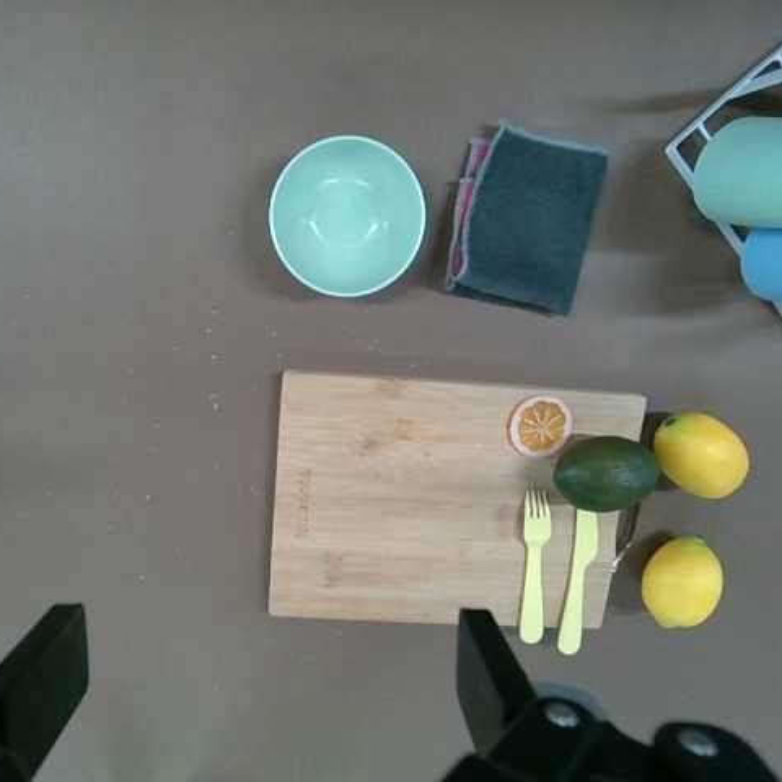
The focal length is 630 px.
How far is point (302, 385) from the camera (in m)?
0.550
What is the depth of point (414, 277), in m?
0.548
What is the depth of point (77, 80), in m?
0.503
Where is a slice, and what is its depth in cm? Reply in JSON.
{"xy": [541, 419], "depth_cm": 56.2}
